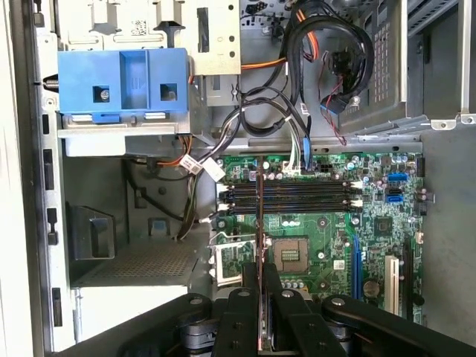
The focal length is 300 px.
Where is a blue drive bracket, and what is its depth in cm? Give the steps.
Location: (111, 85)
Endpoints: (59, 88), (188, 84)
Apparent size = √((188 − 59)² + (88 − 84)²) = 129 px
Physical size ≈ 8.1 cm
Depth = focal length × physical size ÷ apparent size = 300 × 8.1 ÷ 129 = 18.8 cm
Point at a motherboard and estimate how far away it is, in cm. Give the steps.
Location: (343, 221)
Endpoints: (216, 222), (422, 238)
Apparent size = √((422 − 216)² + (238 − 222)²) = 207 px
Physical size ≈ 24.1 cm
Depth = focal length × physical size ÷ apparent size = 300 × 24.1 ÷ 207 = 34.9 cm
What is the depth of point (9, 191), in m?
0.182
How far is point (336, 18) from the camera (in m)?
0.234
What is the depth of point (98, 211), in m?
0.204
